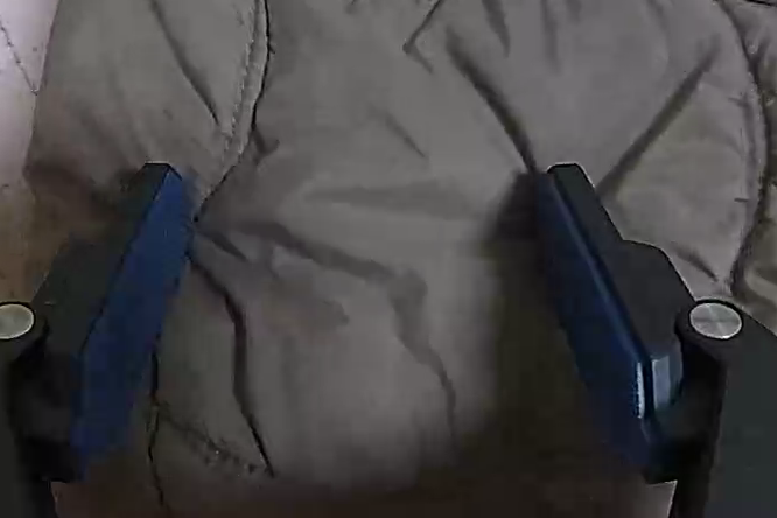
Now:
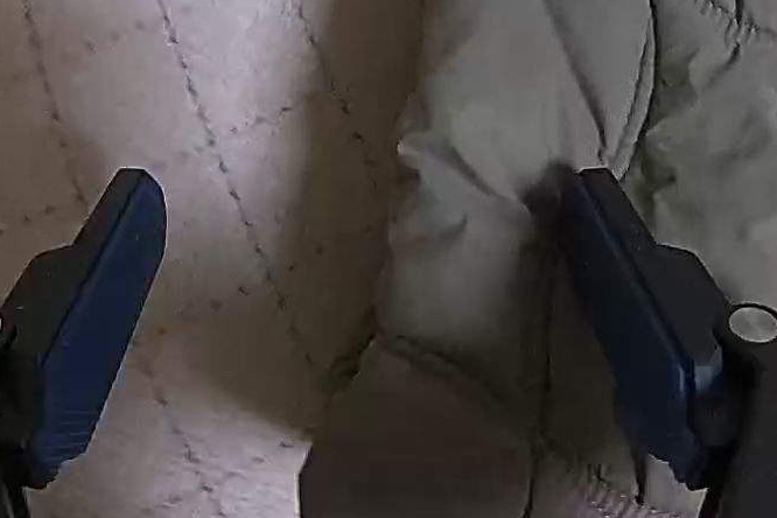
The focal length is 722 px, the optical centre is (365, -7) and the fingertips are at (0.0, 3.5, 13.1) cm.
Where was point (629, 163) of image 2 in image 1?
[248, 138]
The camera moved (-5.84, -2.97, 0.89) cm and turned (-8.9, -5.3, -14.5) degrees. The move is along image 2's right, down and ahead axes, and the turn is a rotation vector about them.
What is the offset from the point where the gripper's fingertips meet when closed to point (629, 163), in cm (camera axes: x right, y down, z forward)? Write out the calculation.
Same point in image 1: (248, 138)
Lens distortion: significant, but it mostly cancels in the depth
Without the rotation = (248, 138) rotated by (8.9, 5.3, 14.5) degrees = (299, 0)
Disparity in x = 299 - 629 = -330 px
Pixels from centre = 299 - 365 = -66 px
Depth = (focal length · move right - pixels from centre · move ahead) / disparity = (722 · (-5.84) - (-66) · 0.89) / (-330) = (-4216.48 - (-58.74)) / (-330) = -4157.74 / (-330) = 12.6 cm
Right of the camera ≈ 4.9 cm
Down from the camera ≈ 3.2 cm
Offset = (right, down, depth) - fingertips = (4.9, 3.2, 12.6) - (0.0, 3.5, 13.1) = (4.9, -0.3, -0.5) cm
Between the fingers? maybe
